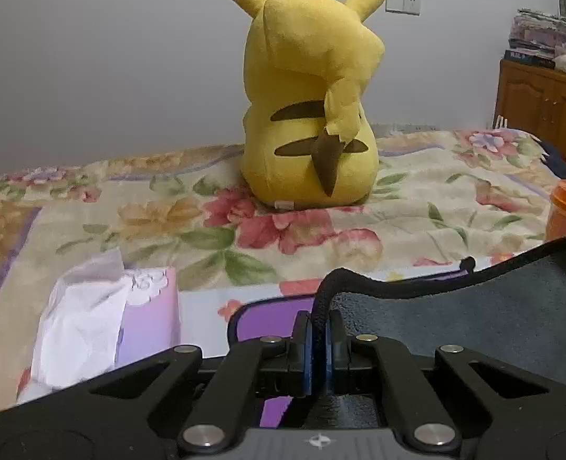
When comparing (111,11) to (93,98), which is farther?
(93,98)

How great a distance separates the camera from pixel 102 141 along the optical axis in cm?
149.3

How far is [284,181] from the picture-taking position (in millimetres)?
607

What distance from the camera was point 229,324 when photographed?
0.373 metres

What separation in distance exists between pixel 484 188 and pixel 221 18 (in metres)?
1.175

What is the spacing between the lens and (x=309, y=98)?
1.924 ft

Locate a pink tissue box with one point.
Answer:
(145, 313)

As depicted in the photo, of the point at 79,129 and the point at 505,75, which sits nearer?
the point at 79,129

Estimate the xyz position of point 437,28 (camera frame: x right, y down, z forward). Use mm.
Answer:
(683, -926, 1512)

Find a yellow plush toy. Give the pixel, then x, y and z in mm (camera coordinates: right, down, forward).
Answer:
(308, 103), at (37, -199, 591)

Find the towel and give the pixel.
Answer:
(502,313)

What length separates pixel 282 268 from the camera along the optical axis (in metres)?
0.504

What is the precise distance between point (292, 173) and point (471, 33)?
1.533 meters

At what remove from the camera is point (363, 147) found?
629 mm

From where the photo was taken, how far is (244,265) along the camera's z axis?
1.674ft

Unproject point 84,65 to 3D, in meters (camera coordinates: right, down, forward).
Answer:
(-0.814, -0.652, 1.329)

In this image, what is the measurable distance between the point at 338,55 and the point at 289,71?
81 mm

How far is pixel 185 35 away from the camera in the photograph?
4.475 feet

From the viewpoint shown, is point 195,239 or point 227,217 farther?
point 227,217

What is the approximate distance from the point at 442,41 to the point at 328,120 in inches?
54.28
